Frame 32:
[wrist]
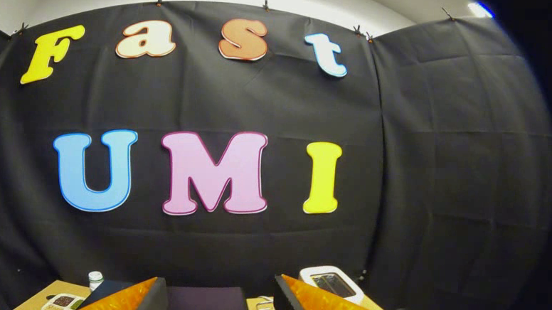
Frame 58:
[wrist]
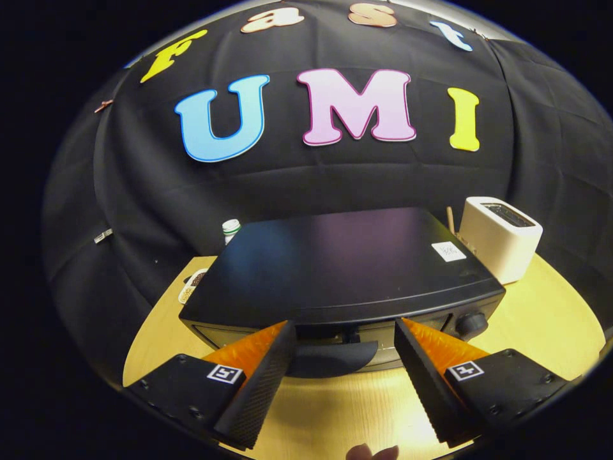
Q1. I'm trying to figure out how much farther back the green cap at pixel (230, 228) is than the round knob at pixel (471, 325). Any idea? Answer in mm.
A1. 236 millimetres

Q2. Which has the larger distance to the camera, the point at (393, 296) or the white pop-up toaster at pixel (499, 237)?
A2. the white pop-up toaster at pixel (499, 237)

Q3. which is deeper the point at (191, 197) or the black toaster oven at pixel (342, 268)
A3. the point at (191, 197)

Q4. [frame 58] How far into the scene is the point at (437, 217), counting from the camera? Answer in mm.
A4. 702 millimetres

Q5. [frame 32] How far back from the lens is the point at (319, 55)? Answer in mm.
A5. 1039 millimetres

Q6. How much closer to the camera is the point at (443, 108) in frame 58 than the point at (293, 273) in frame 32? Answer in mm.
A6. 316 millimetres

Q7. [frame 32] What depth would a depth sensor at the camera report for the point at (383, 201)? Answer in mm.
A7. 1033 millimetres

